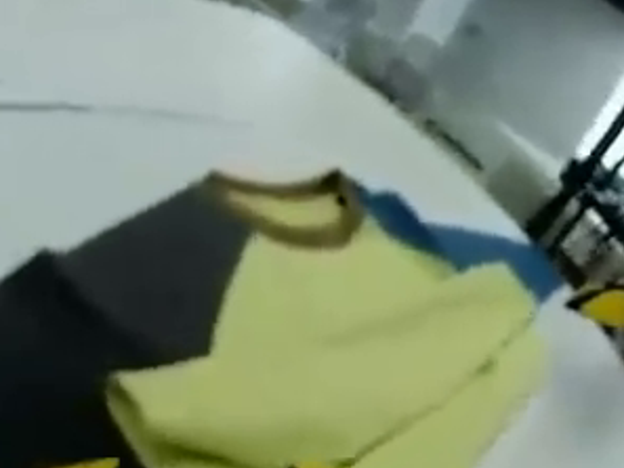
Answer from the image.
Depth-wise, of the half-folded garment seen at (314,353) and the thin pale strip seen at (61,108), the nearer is the half-folded garment.
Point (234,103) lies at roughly 43.8 centimetres from the camera.
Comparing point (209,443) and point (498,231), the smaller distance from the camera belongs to point (209,443).
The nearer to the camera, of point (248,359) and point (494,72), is point (248,359).
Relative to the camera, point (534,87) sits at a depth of 404.8 centimetres.
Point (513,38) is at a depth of 412.7 centimetres.
